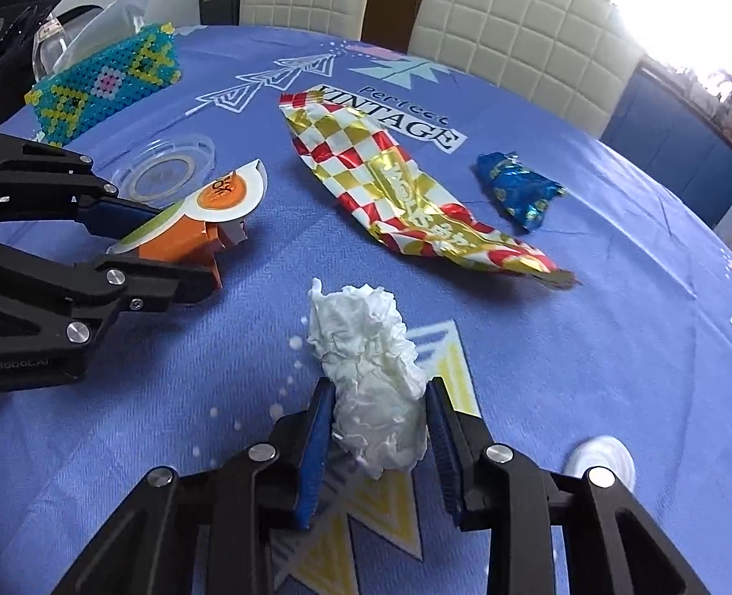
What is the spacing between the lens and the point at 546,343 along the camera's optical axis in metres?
0.160

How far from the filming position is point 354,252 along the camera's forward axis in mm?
182

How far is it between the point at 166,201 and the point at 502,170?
0.223 m

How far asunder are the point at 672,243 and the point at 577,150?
0.450ft

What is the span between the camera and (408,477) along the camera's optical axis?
0.122 m

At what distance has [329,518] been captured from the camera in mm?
111

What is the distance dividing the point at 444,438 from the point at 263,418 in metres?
0.079

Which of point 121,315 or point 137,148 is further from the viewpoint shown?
point 137,148

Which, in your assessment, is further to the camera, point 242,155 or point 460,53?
point 460,53

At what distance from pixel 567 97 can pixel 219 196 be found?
1.798 feet

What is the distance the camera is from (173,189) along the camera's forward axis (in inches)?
8.05

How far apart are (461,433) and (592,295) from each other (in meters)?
0.155

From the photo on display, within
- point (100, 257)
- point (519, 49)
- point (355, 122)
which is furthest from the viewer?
point (519, 49)

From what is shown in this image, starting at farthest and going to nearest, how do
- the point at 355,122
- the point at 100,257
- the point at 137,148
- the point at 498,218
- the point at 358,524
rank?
the point at 137,148
the point at 498,218
the point at 355,122
the point at 358,524
the point at 100,257

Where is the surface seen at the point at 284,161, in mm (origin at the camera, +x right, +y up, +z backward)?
(-57, 95, -224)

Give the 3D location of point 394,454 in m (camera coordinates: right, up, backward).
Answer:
(0.009, -0.050, -0.102)

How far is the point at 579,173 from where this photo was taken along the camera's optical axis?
0.259 meters

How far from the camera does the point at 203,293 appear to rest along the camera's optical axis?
0.129m

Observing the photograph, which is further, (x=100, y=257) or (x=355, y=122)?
(x=355, y=122)

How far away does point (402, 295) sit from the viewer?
169 mm

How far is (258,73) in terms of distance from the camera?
0.327 m

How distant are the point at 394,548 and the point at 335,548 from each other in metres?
0.022

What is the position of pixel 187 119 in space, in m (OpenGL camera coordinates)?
(-0.170, 0.169, -0.263)
